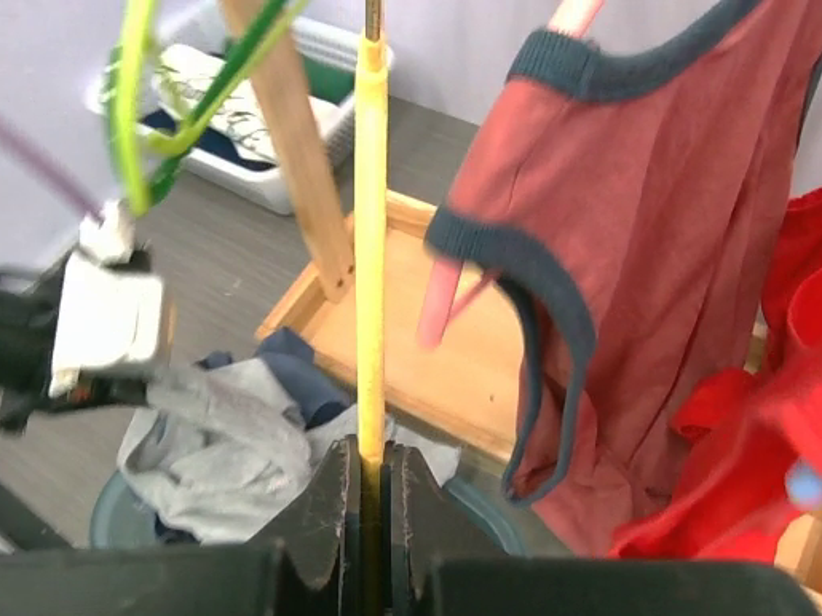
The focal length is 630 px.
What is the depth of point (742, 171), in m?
0.347
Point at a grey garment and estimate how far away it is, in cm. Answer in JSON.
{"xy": [219, 454], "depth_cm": 46.8}
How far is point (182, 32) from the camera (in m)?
0.877
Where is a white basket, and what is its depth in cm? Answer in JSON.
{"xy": [332, 47], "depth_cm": 81.7}
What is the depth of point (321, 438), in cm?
50.1
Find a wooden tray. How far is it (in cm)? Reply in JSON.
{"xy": [460, 386], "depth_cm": 64.8}
